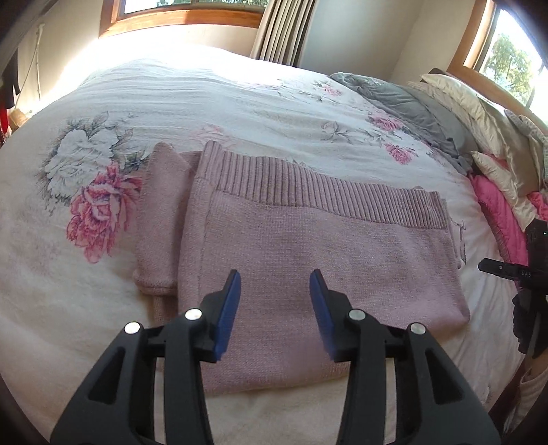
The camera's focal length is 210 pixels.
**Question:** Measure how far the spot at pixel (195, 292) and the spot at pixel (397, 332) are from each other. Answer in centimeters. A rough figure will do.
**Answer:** 15 centimeters.

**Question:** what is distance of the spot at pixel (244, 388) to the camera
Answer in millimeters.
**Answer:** 135 millimeters.

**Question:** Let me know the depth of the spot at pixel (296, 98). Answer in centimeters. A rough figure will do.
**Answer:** 52 centimeters.

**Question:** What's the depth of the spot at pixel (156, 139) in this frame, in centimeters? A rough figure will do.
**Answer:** 25 centimeters.

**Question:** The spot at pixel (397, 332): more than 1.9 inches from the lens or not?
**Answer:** Yes.

